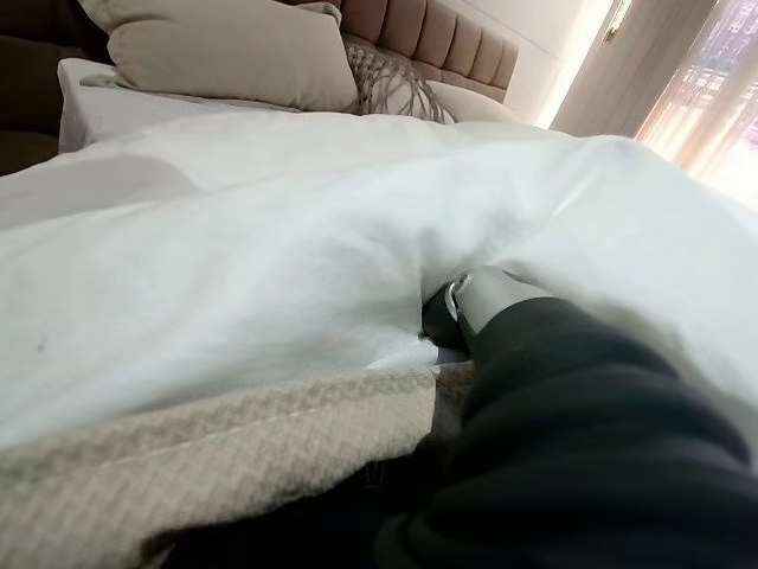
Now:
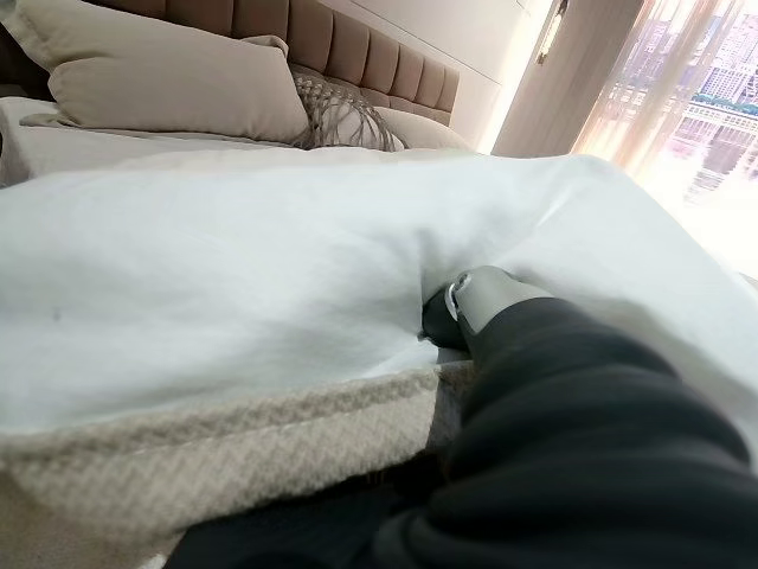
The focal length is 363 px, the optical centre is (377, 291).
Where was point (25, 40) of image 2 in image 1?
[87, 1]
